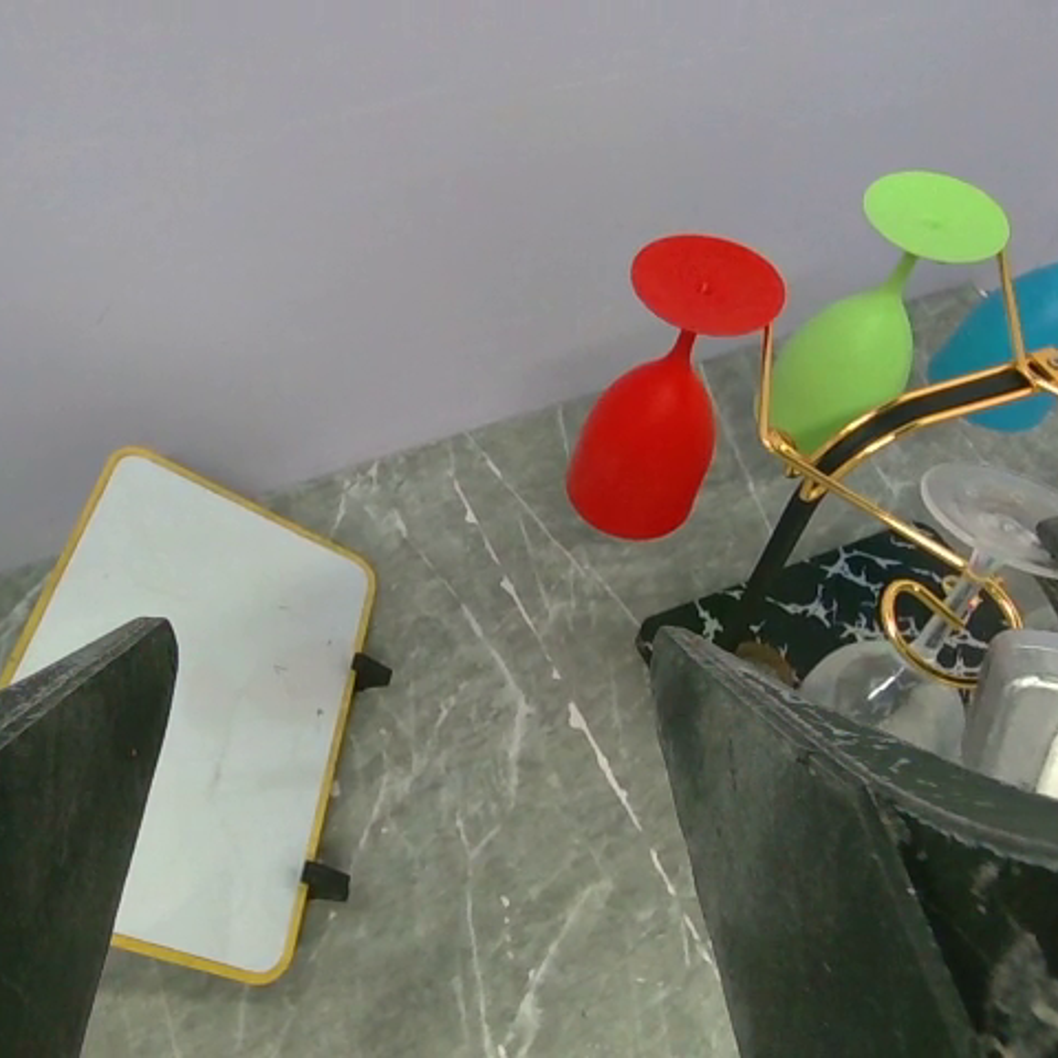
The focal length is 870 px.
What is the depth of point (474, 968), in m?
0.52
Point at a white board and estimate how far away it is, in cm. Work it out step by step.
Location: (267, 605)
Opposite edges: (120, 944), (221, 490)
Size in the image = √((221 − 120)² + (944 − 490)²) = 465 px
True size ≈ 29.5 cm
Depth = focal length × true size ÷ size in the image = 870 × 29.5 ÷ 465 = 55.2 cm
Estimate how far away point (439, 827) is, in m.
0.57
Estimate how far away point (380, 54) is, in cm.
49.8
